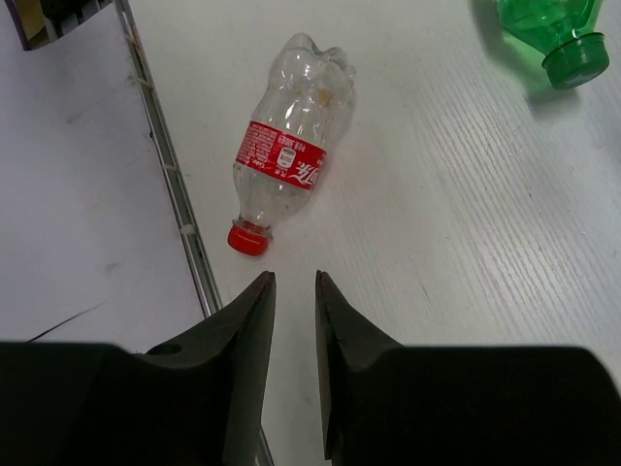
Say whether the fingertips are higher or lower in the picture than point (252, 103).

In the picture, the fingertips appear lower than point (252, 103).

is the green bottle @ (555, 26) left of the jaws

nope

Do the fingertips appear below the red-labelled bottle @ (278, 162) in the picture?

Yep.

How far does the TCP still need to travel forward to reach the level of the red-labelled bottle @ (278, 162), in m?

Around 0.122 metres forward.

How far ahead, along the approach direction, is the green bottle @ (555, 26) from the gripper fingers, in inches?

Looks like 6.4 inches.

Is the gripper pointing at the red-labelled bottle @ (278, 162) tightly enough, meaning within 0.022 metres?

nope

